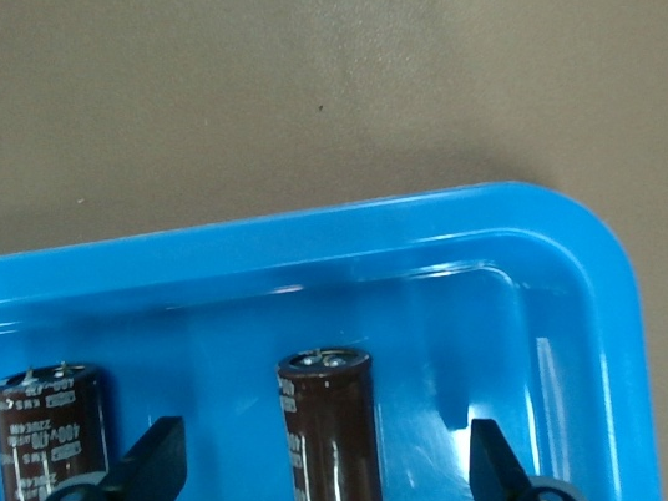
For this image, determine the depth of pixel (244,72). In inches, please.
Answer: 6.5
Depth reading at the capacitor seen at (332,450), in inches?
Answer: 5.4
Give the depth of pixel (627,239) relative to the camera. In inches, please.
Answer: 6.1
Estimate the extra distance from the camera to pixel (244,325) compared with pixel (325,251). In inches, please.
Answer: 1.3
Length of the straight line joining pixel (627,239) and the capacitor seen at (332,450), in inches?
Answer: 4.6
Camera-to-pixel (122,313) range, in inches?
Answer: 6.7
